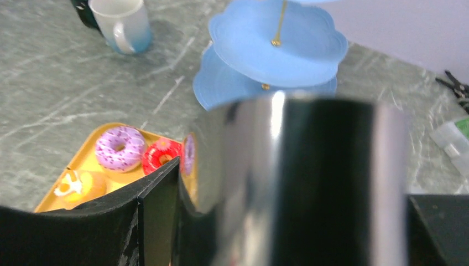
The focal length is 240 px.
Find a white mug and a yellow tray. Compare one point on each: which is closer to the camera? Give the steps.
White mug: at (129, 13), depth ≈ 40.0 cm
Yellow tray: at (83, 162), depth ≈ 35.0 cm
Compare the depths: 35.0 < 40.0
Answer: yellow tray
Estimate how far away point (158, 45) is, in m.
0.49
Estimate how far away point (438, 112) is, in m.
0.46
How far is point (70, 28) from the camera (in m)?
0.50
